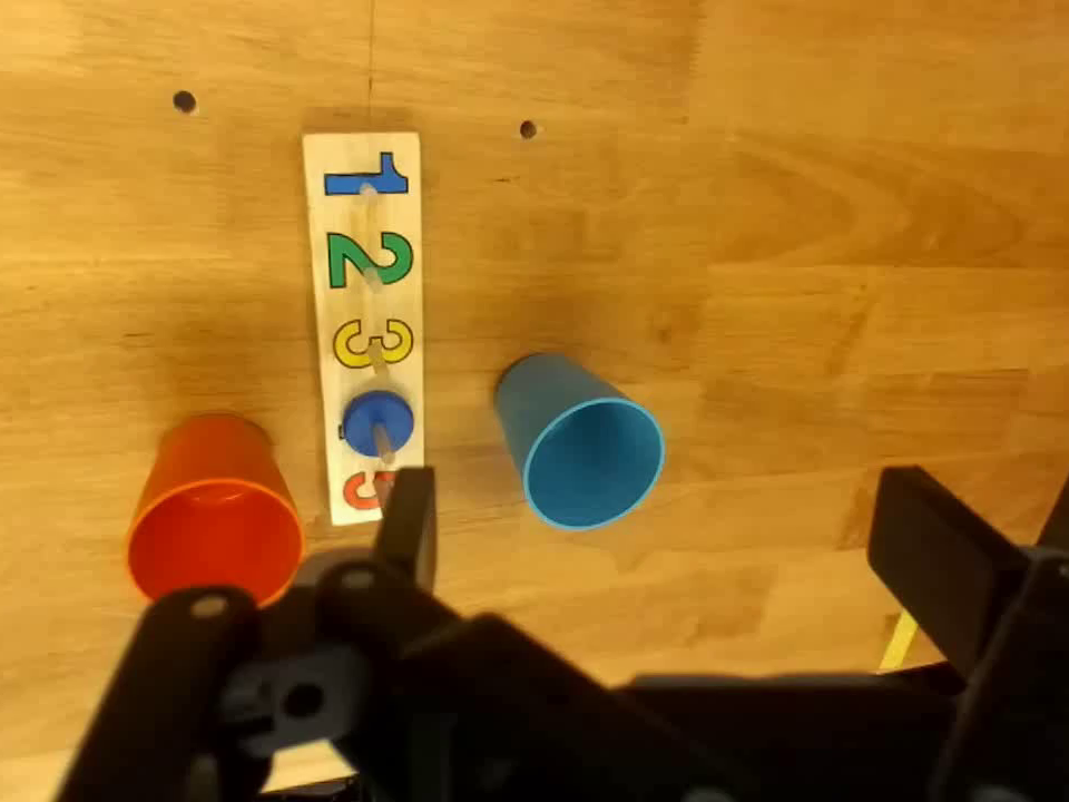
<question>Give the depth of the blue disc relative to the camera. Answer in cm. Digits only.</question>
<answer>43.3</answer>
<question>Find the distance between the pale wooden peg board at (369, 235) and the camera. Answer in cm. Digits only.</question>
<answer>40.1</answer>
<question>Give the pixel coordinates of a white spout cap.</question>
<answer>no white spout cap in this image</answer>
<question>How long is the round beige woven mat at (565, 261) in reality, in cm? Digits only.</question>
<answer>round beige woven mat not visible</answer>
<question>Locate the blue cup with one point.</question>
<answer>(592, 462)</answer>
